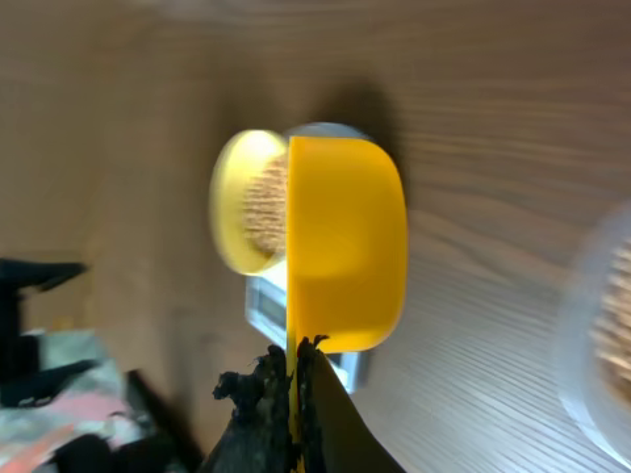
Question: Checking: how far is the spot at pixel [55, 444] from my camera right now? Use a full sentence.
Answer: From where the picture was taken, the spot at pixel [55, 444] is about 108.7 cm away.

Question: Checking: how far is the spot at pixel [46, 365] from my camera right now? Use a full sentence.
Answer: From where the picture was taken, the spot at pixel [46, 365] is about 40.5 cm away.

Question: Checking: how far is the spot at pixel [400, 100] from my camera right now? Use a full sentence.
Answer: From where the picture was taken, the spot at pixel [400, 100] is about 33.9 cm away.

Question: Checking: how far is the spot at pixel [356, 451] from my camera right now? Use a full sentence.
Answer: From where the picture was taken, the spot at pixel [356, 451] is about 6.0 cm away.

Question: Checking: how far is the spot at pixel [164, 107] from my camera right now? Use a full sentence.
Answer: From where the picture was taken, the spot at pixel [164, 107] is about 66.4 cm away.

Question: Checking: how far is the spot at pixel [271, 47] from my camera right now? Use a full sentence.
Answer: From where the picture was taken, the spot at pixel [271, 47] is about 45.9 cm away.

